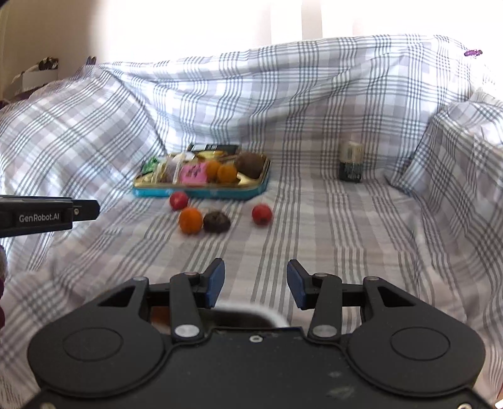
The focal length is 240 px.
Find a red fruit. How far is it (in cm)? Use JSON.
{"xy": [261, 213], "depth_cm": 36.6}
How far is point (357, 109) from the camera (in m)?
0.47
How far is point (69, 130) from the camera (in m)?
0.39
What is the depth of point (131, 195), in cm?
46.7
